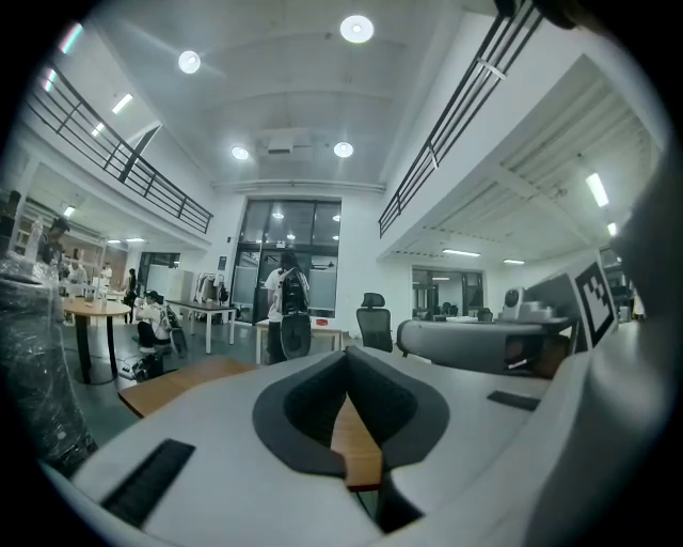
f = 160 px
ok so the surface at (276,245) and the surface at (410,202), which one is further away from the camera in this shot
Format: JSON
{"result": "surface at (276,245)"}
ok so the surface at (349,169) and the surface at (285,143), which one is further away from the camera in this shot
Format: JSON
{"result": "surface at (349,169)"}
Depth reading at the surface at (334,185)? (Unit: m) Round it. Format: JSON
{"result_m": 4.9}
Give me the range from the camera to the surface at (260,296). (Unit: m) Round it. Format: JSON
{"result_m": 4.7}
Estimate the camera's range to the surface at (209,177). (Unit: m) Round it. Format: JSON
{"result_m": 4.1}
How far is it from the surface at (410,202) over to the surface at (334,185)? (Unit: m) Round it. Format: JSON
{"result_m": 3.0}
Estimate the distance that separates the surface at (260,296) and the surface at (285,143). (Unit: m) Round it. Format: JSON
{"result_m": 4.4}
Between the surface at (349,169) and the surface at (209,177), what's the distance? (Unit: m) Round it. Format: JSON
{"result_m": 4.8}
